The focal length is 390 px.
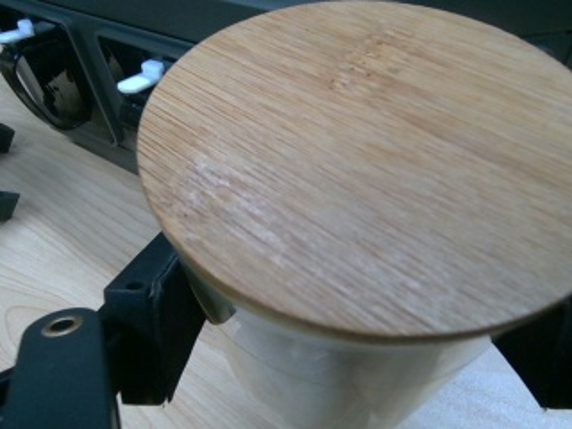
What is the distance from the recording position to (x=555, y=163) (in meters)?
0.06

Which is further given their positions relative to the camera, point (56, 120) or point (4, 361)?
point (56, 120)

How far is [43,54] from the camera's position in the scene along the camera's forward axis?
23.1 cm

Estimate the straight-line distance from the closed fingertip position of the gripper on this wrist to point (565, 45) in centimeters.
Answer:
13.7

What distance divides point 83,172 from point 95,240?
3.08 inches

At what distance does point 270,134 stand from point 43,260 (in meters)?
0.26

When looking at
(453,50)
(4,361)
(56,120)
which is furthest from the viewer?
(56,120)

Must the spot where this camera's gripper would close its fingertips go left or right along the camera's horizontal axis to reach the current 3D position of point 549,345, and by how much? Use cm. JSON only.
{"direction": "right", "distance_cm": 3.3}

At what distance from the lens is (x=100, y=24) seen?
19.5 cm

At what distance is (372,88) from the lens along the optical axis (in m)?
0.07

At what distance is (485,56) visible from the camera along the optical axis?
7.6 centimetres

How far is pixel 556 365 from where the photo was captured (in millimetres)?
67

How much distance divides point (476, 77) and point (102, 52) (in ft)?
0.63

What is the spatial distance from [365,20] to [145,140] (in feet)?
0.18

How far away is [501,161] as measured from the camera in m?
0.06

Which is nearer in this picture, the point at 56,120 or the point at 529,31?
the point at 529,31

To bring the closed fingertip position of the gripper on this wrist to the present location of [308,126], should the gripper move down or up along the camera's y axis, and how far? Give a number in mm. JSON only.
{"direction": "up", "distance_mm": 22}

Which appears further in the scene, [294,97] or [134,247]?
[134,247]

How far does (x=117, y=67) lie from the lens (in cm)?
20.3

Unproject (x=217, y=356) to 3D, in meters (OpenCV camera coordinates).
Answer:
(-0.037, 0.076, 0.210)

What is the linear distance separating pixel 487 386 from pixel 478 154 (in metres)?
0.17

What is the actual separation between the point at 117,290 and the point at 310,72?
53mm

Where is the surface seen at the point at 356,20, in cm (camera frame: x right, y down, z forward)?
(1.6, -4.3, 8.5)

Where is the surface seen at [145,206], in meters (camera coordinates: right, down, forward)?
(-0.102, -0.006, 0.289)

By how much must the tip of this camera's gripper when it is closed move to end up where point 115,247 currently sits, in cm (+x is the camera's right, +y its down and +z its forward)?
(-12.9, 1.6, 15.5)

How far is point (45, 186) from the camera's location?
12.34 inches

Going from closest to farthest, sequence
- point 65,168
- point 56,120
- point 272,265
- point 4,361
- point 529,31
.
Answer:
point 272,265 → point 529,31 → point 4,361 → point 56,120 → point 65,168
